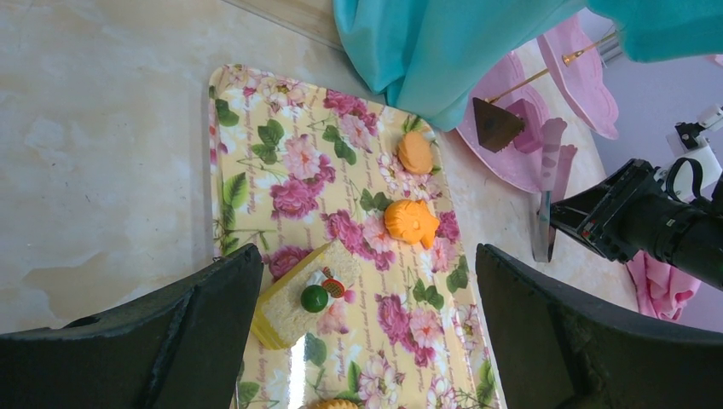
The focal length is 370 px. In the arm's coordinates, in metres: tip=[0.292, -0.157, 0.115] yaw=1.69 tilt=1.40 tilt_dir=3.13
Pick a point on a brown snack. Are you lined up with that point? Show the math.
Brown snack: pixel (498, 123)
Going straight down, the gripper lands at: (294, 286)
Offset right in the picture ~ 0.243 m
Offset up in the picture ~ 0.236 m
Picture right, in the arm's axes = (cos(yaw), sin(yaw)) = (cos(1.69), sin(1.69)) = (-0.119, 0.993)
Picture up, in the arm's axes = (-sin(yaw), cos(yaw)) = (-0.993, -0.119)
Move = offset right * picture right + offset up * picture up = 0.243 * (-0.119, 0.993) + 0.236 * (-0.993, -0.119) = (-0.263, 0.213) m
Target = tip + move = (0.292, -0.157) + (-0.263, 0.213) = (0.029, 0.056) m
Distance to move = sqrt((-0.263)**2 + 0.213**2) = 0.338 m
Lined up (within 0.02 m)? 0.338 >= 0.02, so no
